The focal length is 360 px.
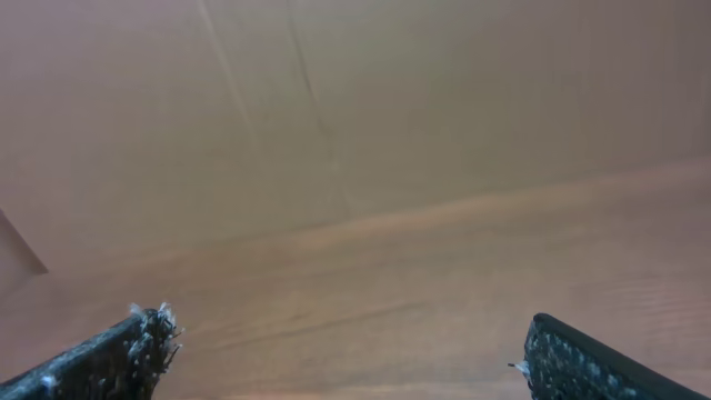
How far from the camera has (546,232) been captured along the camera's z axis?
20.54 inches

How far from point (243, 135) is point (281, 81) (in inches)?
5.05

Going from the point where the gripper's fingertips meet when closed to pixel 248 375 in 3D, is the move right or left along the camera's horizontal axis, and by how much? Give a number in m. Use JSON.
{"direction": "left", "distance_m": 0.127}

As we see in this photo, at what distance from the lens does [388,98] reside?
2.016 feet

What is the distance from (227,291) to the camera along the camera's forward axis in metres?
0.617

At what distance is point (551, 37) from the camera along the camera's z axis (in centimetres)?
54.0

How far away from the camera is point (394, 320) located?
0.453 metres

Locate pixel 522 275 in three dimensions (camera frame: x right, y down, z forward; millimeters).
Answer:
(219, 98, 461)

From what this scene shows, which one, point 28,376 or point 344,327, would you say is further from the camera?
point 344,327

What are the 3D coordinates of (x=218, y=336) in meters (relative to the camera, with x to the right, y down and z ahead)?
(-0.194, 0.199, 0.519)

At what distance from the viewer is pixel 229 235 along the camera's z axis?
2.584ft

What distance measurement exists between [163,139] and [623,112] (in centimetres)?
81.8

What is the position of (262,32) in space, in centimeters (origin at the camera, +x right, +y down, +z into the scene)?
(-14.8, -27.5, 59.5)

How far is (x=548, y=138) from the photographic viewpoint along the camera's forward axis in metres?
0.606

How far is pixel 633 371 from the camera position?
0.064 m

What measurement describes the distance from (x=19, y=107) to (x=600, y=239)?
1.059 metres

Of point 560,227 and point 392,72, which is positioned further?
point 392,72

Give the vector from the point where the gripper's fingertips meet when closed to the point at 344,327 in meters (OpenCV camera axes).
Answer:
(-0.009, 0.132, 0.372)

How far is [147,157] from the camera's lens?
2.394ft

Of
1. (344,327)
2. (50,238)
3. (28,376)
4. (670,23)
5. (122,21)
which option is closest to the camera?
(28,376)

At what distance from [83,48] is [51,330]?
1.717 feet

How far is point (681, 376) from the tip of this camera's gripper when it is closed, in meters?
0.369

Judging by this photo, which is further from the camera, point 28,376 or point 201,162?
point 201,162

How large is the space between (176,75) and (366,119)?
13.89 inches

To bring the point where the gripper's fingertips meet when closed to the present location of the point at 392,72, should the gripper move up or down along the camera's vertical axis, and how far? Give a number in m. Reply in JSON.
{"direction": "up", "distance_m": 0.243}

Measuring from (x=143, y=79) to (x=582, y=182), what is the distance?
80.3 centimetres

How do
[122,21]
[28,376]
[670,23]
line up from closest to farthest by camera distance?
[28,376]
[670,23]
[122,21]
